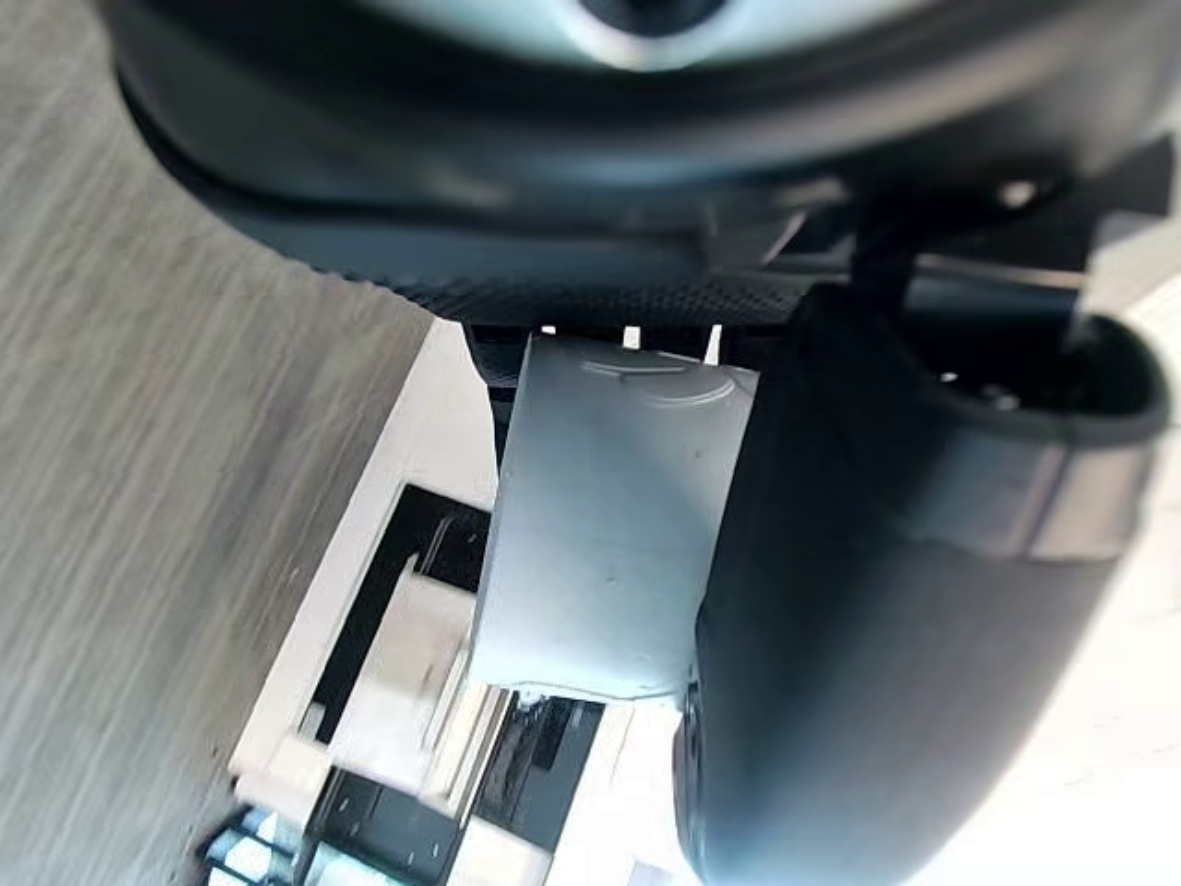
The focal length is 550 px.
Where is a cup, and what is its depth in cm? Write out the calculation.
Location: (619, 536)
Edges: (573, 699), (643, 351)
Size in the image = sqrt((643 - 573)**2 + (699 - 351)**2) = 355 px
Physical size ~ 6.0 cm
Depth = focal length * physical size / size in the image = 550 * 6.0 / 355 = 9.3 cm
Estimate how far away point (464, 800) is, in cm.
82.3
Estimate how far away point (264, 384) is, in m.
0.99
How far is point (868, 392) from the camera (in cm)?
4.5
